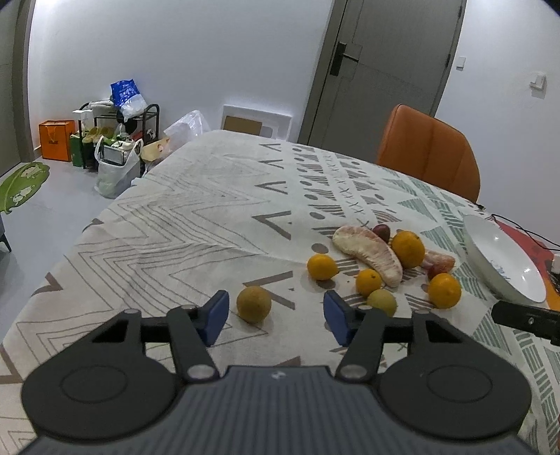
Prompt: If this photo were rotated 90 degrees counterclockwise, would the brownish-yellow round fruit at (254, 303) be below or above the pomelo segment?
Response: below

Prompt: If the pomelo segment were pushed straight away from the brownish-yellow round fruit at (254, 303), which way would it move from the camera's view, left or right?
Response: right

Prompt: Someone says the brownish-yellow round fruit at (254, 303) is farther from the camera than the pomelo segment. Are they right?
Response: no

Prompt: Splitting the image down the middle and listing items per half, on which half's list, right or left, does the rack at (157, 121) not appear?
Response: right

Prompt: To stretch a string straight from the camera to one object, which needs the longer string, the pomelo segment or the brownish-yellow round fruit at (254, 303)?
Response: the pomelo segment

